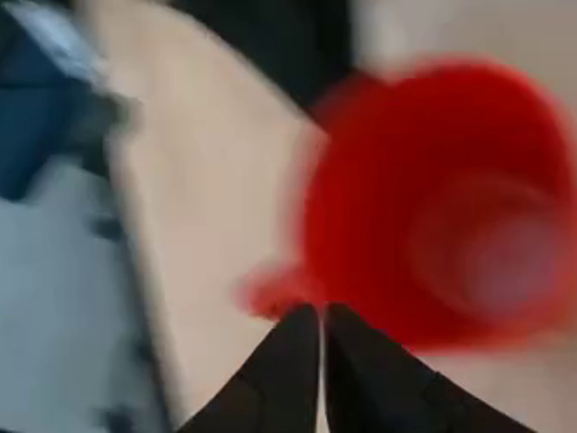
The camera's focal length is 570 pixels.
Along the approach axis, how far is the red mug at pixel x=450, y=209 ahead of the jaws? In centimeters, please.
12.2 centimeters
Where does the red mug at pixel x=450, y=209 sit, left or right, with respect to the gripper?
right
